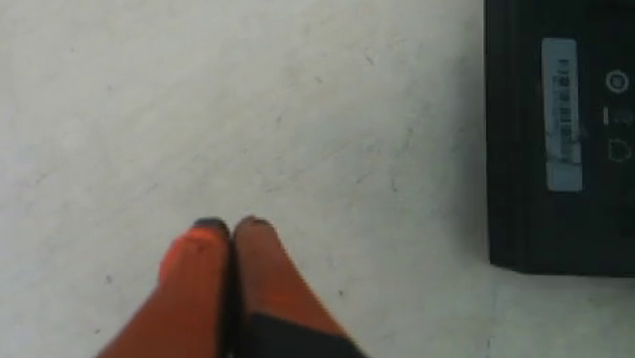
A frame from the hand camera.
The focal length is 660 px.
- Give the horizontal offset in the image from the fingertips to the white label strip located at (559, 50). Measure in centimetres. Leave out the unit. Positive means right.
= 8.3
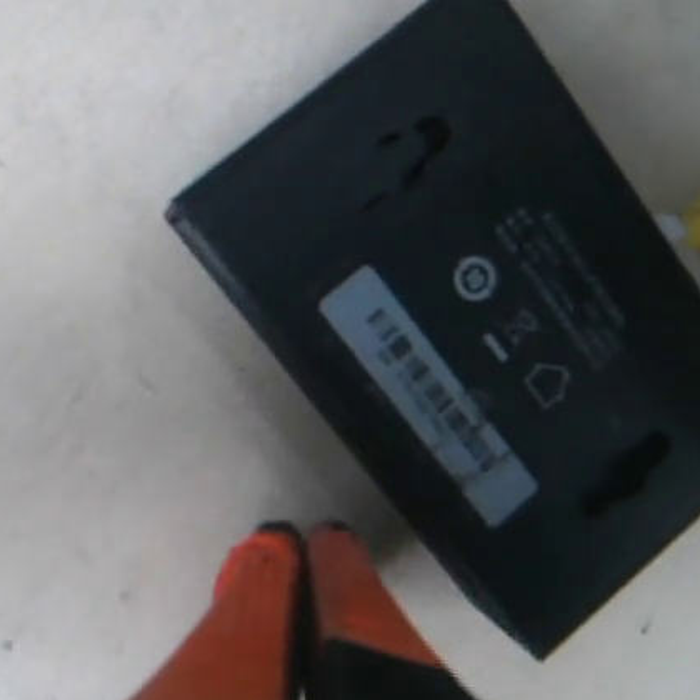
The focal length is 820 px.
- Give the horizontal offset in the image from the fingertips to the black network box located at (429, 237). Measure in centimetres. Leave out the unit. Use signs: + is right.
= 1.5
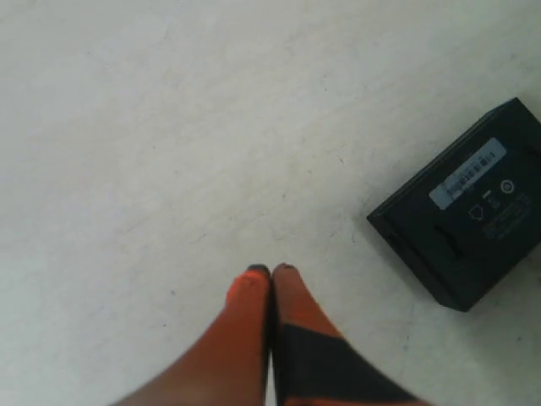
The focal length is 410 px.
- Give the horizontal offset in the image from the fingertips to the white label strip located at (493, 151). Measure in centimetres. Leave out the unit. Count right as positive.
= 9.1
